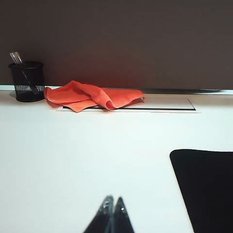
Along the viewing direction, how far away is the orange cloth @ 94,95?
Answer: 64.2 centimeters
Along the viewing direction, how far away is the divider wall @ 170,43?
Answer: 65.1 centimeters
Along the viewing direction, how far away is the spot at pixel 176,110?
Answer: 61.0 centimeters
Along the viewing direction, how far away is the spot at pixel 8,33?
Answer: 66.2 centimeters
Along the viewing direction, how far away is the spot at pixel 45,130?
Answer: 50.9 centimeters
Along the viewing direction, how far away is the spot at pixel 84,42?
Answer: 66.2 centimeters
